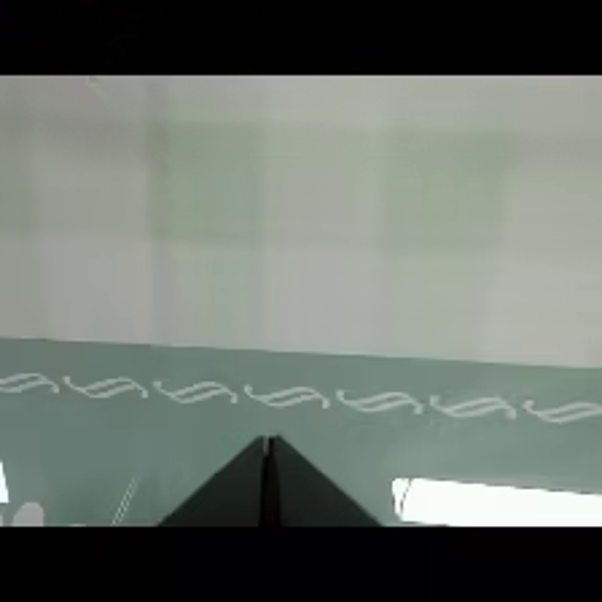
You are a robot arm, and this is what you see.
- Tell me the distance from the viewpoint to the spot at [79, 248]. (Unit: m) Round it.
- 0.24 m.
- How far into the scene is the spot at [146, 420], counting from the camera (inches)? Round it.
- 10 in.
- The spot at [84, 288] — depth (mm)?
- 243 mm.
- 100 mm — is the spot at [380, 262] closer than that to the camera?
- No.
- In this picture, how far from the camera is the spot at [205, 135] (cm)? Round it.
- 22 cm.
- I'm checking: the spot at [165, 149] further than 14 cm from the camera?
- Yes.
